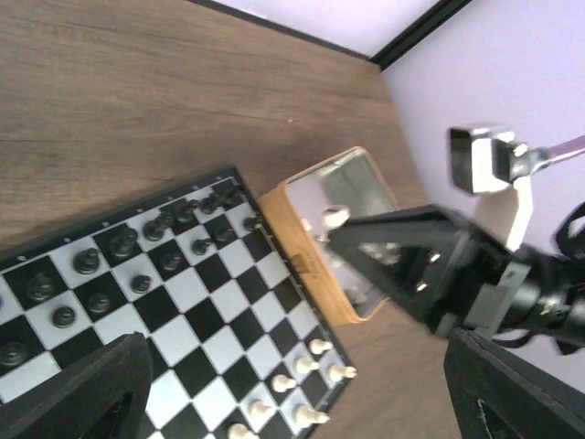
- lateral correction for the white pawn at [317, 347]: Right
- jaw tips to the white pawn at [317, 347] forward along the gripper's pointing direction: 224 mm
- required lateral move for the board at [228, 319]: Left
